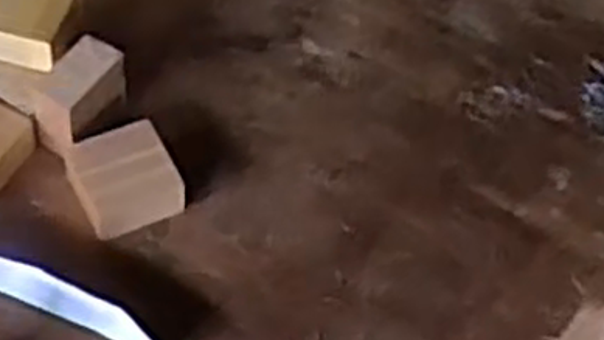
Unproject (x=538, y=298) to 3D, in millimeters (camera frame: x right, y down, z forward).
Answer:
(147, 81, 708)

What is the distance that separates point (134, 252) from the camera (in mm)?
710

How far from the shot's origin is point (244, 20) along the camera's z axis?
2.720 feet

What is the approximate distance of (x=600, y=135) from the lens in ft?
2.567

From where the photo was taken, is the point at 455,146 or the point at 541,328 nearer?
the point at 541,328

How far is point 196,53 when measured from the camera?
805 millimetres

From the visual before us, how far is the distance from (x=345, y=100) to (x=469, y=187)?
10.6 centimetres

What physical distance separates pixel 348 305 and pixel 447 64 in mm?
212

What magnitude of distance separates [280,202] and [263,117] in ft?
0.230

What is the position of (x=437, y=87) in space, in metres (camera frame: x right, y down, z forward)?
(0.095, -0.058, 0.797)

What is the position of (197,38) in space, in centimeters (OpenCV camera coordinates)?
(-7.7, -9.7, 81.6)

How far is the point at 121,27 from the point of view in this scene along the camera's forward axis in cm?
81.3

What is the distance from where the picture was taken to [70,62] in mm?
717

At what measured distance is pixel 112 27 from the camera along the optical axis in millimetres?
812

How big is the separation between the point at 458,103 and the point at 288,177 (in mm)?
139

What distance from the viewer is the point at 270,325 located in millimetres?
685

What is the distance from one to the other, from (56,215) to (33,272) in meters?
0.054

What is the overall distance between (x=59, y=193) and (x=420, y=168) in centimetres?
24.1

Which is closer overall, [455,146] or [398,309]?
[398,309]

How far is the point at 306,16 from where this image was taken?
83.1cm
